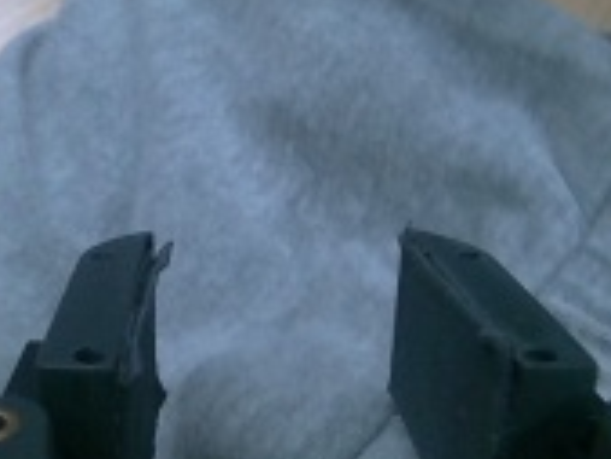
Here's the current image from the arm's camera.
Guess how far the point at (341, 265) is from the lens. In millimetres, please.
The camera is separated from the point at (341, 265) by 171 mm.
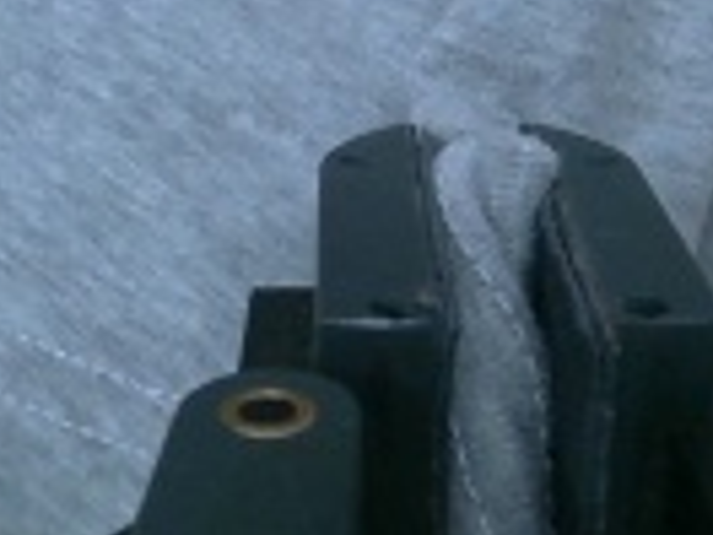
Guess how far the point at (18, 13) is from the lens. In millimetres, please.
The camera is separated from the point at (18, 13) by 167 mm.
